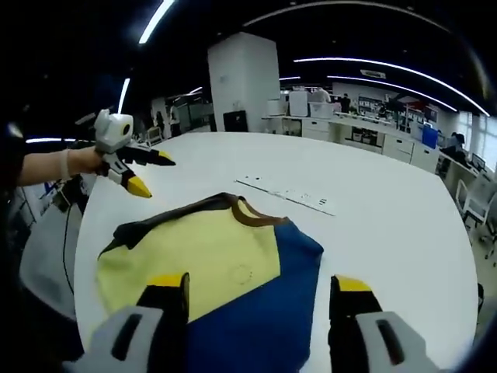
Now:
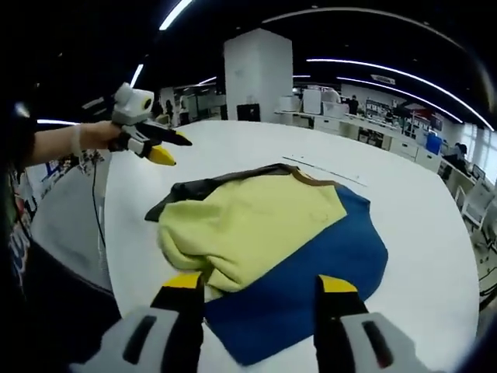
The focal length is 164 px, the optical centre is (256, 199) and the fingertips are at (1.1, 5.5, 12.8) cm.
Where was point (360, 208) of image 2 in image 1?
[305, 261]
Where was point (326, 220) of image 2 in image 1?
[247, 282]
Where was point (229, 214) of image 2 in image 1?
[148, 266]
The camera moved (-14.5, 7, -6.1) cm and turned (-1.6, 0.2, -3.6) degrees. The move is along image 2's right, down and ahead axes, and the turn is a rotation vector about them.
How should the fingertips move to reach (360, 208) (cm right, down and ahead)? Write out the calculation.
Match in image 1: (305, 261)
Lens distortion: too large to triangulate
Depth ≈ 28.3 cm
Right of the camera ≈ 21.0 cm
Down from the camera ≈ 1.9 cm
Offset = (right, down, depth) - fingertips = (21.0, 1.9, 28.3) - (1.1, 5.5, 12.8) = (19.9, -3.6, 15.5) cm
Between the fingers? no
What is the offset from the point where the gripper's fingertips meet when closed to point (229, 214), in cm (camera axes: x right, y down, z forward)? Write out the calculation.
Match in image 1: (148, 266)
Lens distortion: too large to triangulate
Depth ≈ 28.3 cm
Right of the camera = (x - centre x) × depth / focal length = (229 - 256) × 28.3 / 164 = -4.7 cm
Down from the camera = (y - centre y) × depth / focal length = (214 - 199) × 28.3 / 164 = 2.6 cm
Offset = (right, down, depth) - fingertips = (-4.7, 2.6, 28.3) - (1.1, 5.5, 12.8) = (-5.8, -2.9, 15.5) cm
Between the fingers? no
